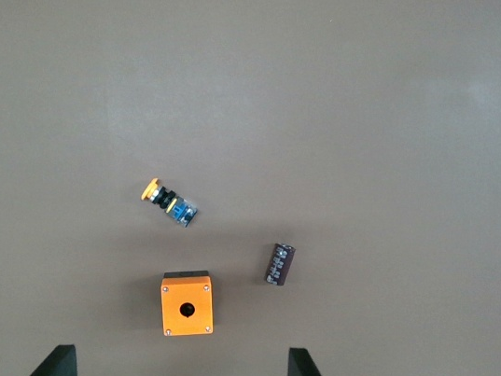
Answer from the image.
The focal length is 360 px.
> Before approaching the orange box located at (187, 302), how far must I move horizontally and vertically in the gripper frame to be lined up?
1.9 cm left / 9.5 cm down
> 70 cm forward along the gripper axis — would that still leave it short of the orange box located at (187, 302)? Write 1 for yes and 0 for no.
0
